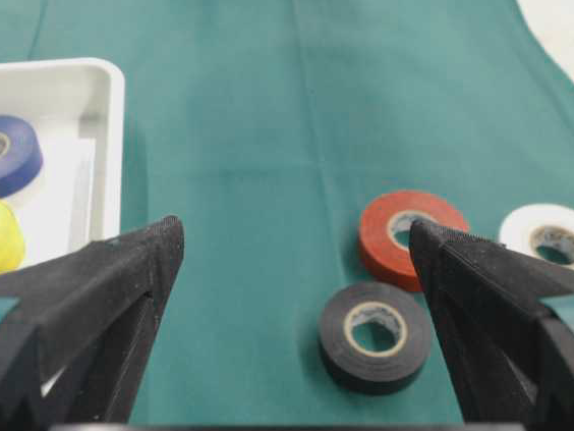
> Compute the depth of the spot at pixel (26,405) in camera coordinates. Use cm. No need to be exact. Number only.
9
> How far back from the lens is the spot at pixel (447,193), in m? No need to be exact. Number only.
0.48
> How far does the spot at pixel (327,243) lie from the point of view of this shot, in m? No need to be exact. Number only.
0.45
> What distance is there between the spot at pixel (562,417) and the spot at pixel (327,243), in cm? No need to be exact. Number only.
36
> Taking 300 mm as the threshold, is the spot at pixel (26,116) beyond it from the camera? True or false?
True
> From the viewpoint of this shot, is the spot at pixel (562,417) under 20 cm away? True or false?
True
